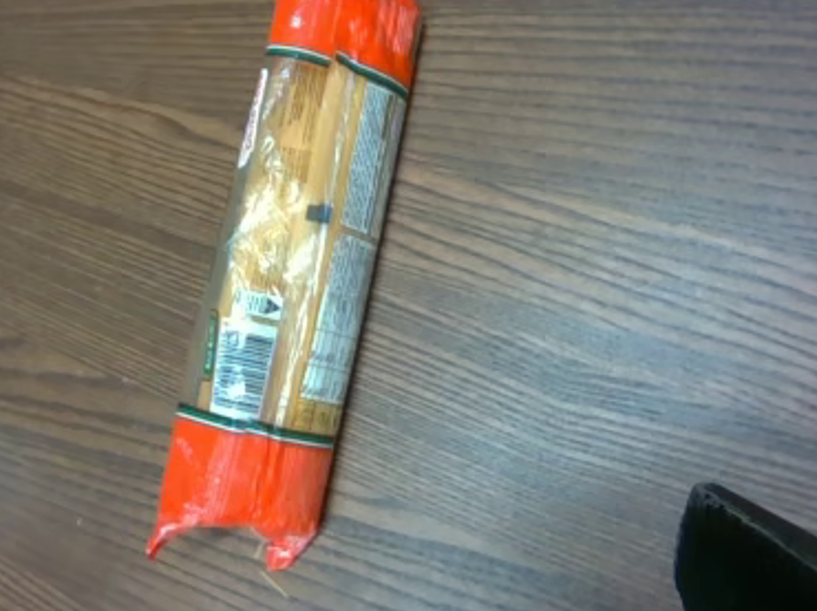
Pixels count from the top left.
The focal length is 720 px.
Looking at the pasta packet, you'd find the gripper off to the right in this shot.
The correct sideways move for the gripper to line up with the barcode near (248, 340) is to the left.
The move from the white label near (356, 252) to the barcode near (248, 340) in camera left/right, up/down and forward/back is 5.1 centimeters to the left, 4.1 centimeters down and 2.6 centimeters back.
